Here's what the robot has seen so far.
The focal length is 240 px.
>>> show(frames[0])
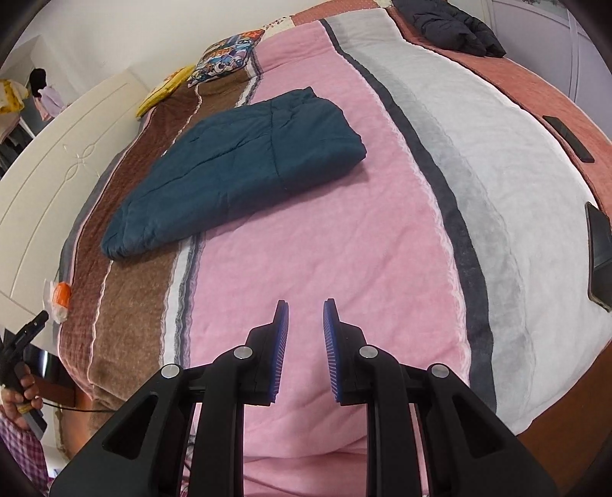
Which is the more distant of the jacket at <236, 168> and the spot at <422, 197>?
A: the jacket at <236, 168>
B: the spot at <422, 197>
A
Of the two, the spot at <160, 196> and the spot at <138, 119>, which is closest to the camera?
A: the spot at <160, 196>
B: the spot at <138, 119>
A
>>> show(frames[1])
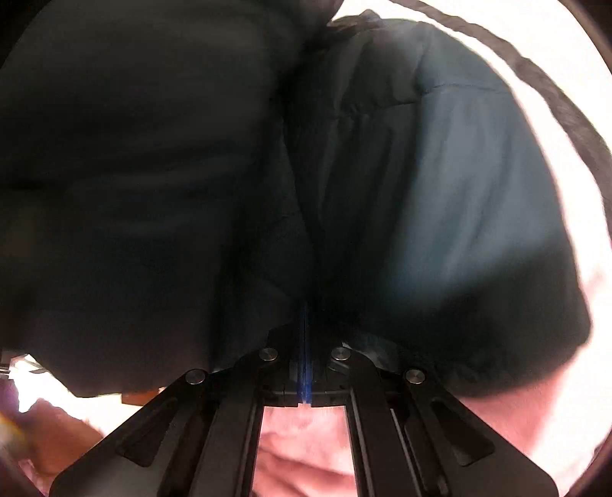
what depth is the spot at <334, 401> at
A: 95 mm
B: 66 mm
B
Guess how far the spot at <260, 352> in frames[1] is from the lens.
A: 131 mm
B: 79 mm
B
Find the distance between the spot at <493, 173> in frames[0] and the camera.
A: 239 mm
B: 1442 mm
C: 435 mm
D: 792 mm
A
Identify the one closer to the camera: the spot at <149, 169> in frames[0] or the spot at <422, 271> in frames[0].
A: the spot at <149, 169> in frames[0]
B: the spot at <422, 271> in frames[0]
B
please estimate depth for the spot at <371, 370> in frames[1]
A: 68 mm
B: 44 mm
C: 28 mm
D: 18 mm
A
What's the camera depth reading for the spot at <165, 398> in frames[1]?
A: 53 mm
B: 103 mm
A
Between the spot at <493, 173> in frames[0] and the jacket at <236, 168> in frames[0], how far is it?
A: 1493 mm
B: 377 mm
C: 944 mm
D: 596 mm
B
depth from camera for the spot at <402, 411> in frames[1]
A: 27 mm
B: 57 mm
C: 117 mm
B
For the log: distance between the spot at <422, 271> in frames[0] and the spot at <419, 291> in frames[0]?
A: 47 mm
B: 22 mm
B
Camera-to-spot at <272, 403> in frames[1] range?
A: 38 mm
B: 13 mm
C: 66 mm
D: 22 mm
C
